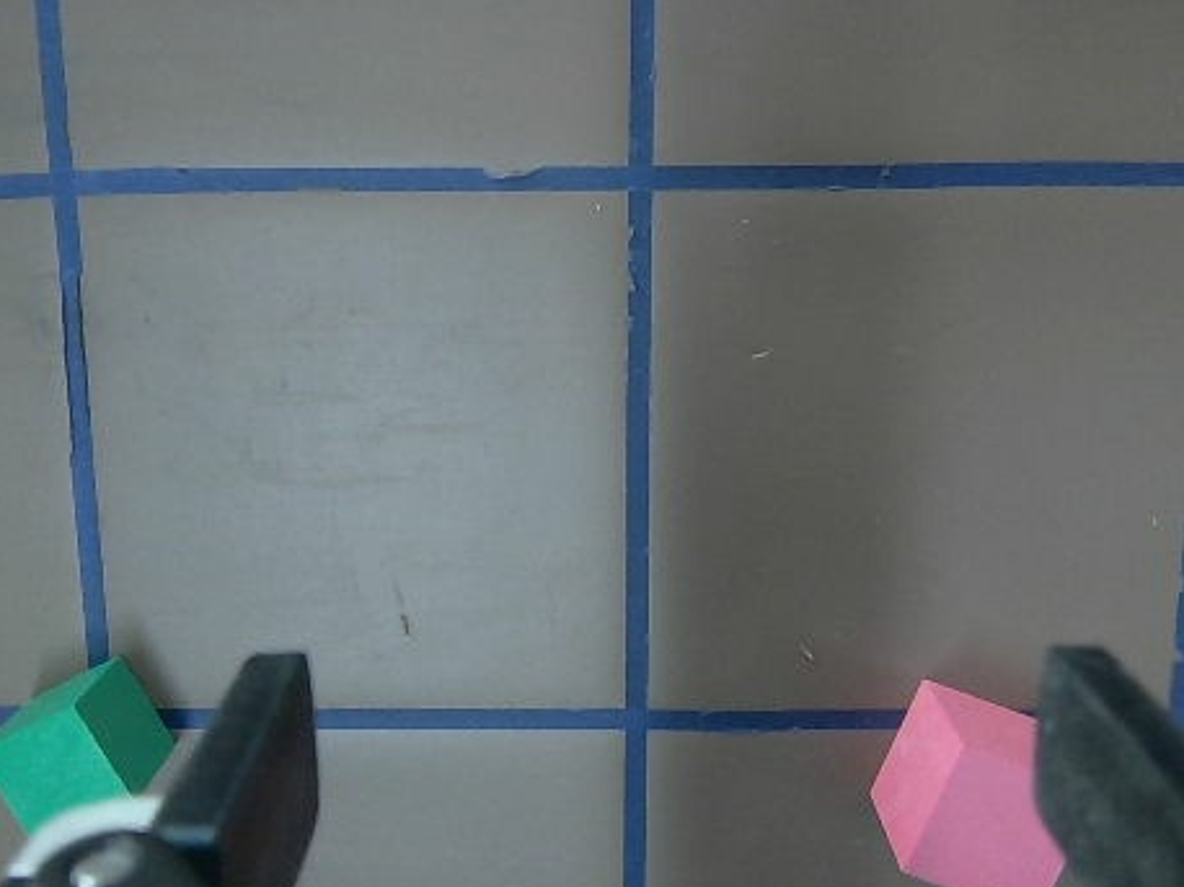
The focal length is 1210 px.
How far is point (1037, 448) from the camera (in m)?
0.51
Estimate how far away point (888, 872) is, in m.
0.55
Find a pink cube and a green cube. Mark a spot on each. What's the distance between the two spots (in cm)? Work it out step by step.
Pink cube: pixel (955, 800), depth ≈ 46.9 cm
Green cube: pixel (91, 740), depth ≈ 48.2 cm
Offset in the image plane ≈ 34.1 cm
Depth offset = 48.2 - 46.9 = 1.3 cm
Total distance = √(offset in the image plane² + depth offset²) = √(34.1² + 1.3²) = 34.1 cm
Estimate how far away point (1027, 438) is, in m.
0.51
